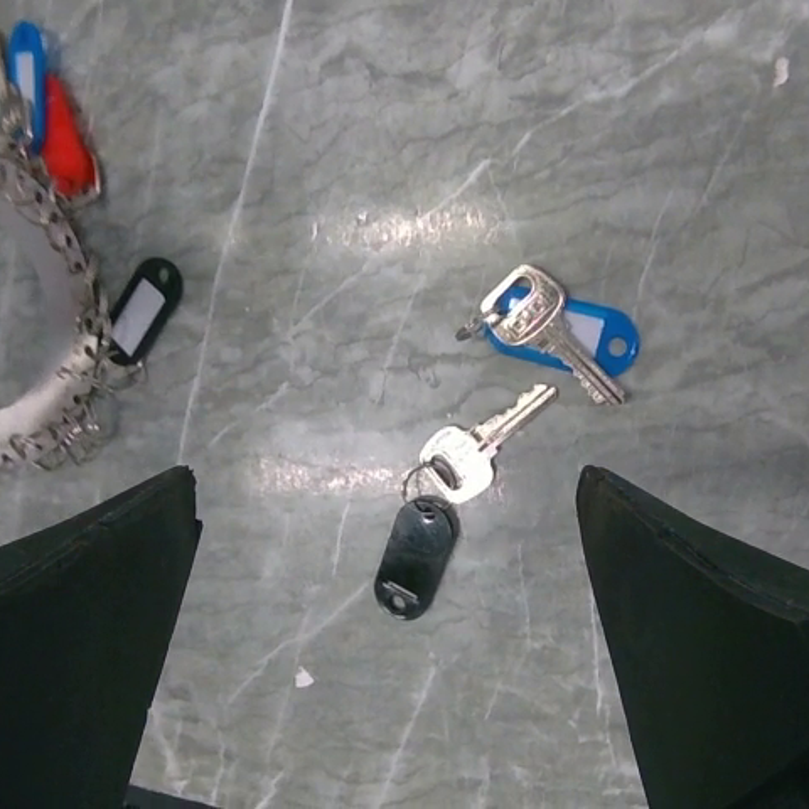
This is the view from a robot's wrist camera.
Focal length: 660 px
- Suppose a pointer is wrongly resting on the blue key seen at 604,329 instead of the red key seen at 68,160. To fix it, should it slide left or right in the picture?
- Left.
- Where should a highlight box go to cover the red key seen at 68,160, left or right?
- Left.
